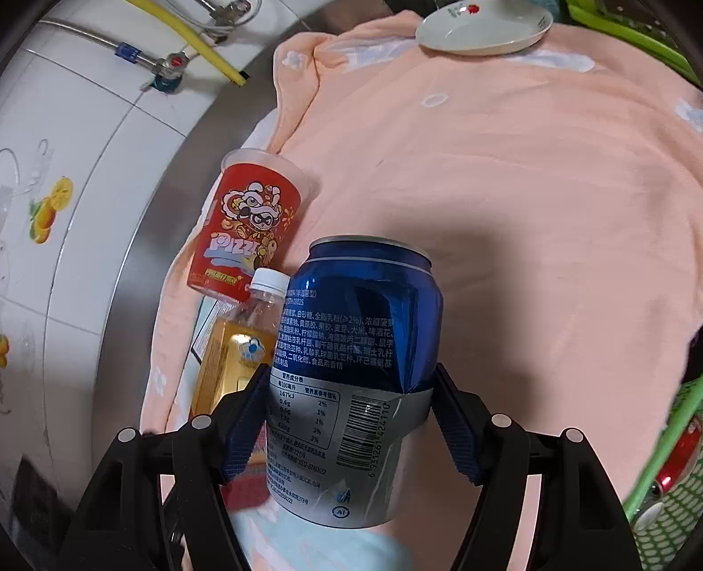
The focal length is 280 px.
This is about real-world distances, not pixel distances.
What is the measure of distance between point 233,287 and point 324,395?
0.13 meters

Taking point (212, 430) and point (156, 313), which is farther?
point (156, 313)

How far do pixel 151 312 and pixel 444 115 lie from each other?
0.44 m

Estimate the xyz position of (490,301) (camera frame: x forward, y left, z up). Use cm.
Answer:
(13.7, -7.6, -0.8)

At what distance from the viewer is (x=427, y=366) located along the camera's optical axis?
91 mm

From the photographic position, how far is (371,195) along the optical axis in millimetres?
212

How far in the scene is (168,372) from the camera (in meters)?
0.30

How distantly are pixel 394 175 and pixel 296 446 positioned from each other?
0.20 m

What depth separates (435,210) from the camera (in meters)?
0.17

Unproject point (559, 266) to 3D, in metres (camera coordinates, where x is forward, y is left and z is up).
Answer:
(0.118, -0.113, 0.012)

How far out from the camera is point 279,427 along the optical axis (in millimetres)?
90

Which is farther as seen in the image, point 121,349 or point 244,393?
point 121,349

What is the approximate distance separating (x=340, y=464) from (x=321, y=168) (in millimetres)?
259

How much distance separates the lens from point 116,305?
282mm

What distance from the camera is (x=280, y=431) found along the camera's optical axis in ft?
0.29

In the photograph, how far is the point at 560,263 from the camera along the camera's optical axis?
0.388ft

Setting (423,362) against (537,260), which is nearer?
(423,362)

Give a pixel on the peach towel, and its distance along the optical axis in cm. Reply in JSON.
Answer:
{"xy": [529, 195], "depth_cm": 13.9}
